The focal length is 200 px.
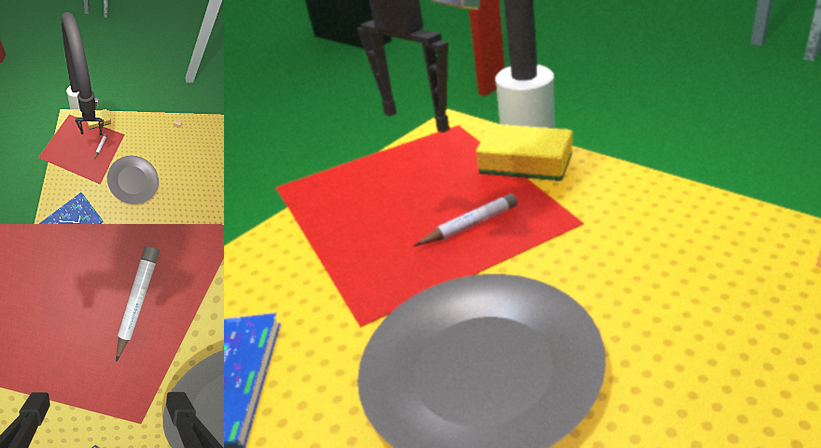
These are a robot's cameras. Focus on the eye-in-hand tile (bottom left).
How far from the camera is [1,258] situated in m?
0.207

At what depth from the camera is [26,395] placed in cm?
26.9

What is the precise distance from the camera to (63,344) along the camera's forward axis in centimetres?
24.2

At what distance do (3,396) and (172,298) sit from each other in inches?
9.97

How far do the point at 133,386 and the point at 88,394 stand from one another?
0.061m

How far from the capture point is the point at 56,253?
8.12 inches

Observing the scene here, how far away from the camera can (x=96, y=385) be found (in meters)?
0.263

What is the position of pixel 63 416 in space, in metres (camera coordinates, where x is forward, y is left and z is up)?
(0.282, 0.069, -0.115)

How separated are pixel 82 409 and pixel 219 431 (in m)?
0.202

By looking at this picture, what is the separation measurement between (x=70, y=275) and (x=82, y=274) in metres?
0.013

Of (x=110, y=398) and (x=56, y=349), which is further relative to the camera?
(x=110, y=398)

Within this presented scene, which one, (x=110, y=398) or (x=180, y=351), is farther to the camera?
(x=110, y=398)

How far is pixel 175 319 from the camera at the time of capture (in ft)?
0.767

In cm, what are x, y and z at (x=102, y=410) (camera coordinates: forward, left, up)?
(27.8, 1.3, -10.5)

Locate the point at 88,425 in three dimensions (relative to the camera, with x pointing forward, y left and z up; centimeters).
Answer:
(28.9, 3.5, -13.1)

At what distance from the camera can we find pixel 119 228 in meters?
0.199

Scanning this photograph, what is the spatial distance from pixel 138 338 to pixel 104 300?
61 mm

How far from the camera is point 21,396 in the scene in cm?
26.9

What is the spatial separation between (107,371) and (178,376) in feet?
0.309

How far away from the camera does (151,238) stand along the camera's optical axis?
20.3 cm
